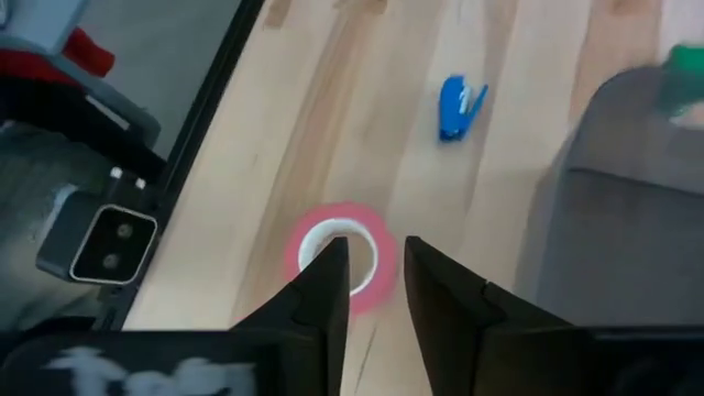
nearer of the point at [260, 169] and the point at [332, 326]: The point at [332, 326]
the point at [332, 326] → the point at [358, 100] length: 20.1 centimetres
measured depth of the point at [358, 100]: 24.4 centimetres
3D distance between the point at [381, 278] and the point at [174, 153]: 17.0 centimetres
the point at [272, 271] camera range: 21.9 centimetres
estimated depth of the point at [381, 278]: 20.4 centimetres
